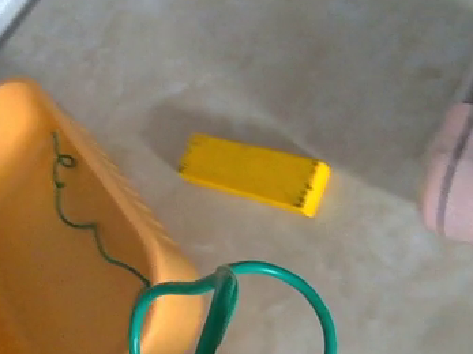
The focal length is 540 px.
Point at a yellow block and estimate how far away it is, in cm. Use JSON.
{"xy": [288, 181], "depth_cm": 29.4}
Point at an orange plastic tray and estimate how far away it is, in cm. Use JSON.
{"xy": [25, 304], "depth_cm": 39.7}
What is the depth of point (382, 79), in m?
0.30
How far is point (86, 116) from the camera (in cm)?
42.3
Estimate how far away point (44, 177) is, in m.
0.42
